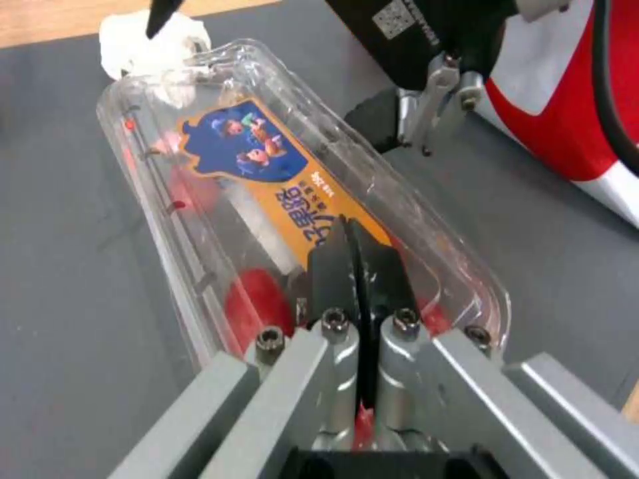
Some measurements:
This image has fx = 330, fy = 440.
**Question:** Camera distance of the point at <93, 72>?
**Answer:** Roughly 25.7 centimetres.

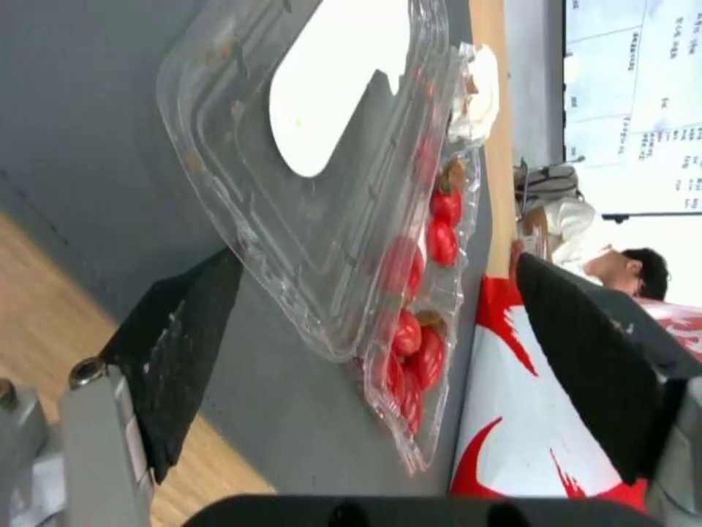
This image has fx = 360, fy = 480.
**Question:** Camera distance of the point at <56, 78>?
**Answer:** Roughly 7.8 centimetres.

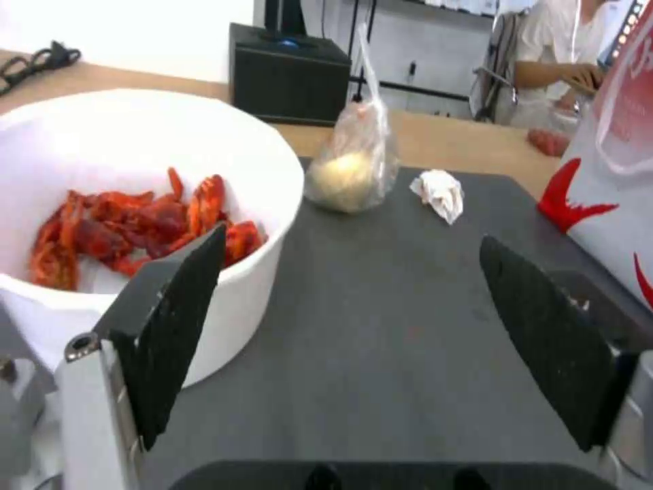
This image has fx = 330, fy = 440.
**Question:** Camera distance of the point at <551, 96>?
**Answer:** Roughly 168.0 centimetres.

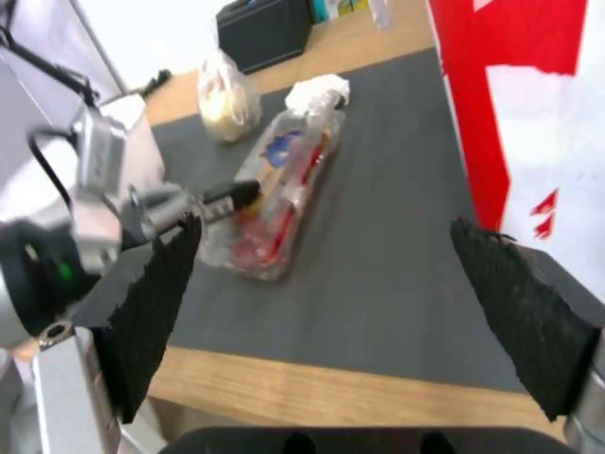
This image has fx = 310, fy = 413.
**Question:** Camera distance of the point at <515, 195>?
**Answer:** Roughly 16.4 centimetres.

